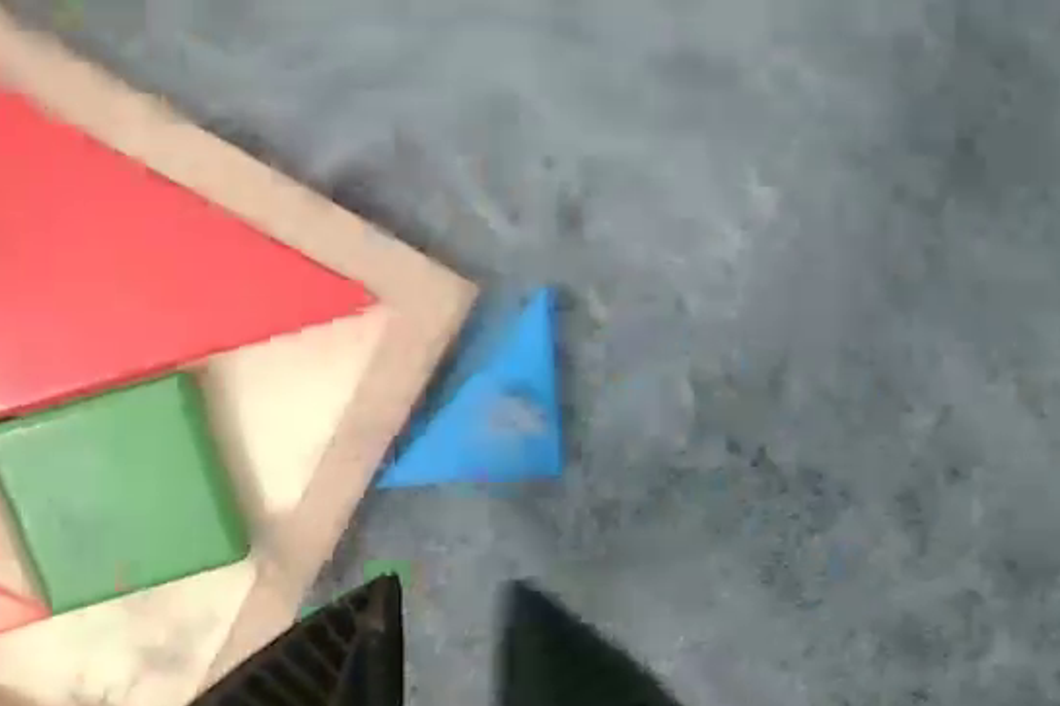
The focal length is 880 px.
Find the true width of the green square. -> 36 millimetres
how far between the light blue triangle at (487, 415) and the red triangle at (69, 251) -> 76 millimetres
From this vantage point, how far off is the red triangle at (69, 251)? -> 147 millimetres
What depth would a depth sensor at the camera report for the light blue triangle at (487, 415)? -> 161 millimetres
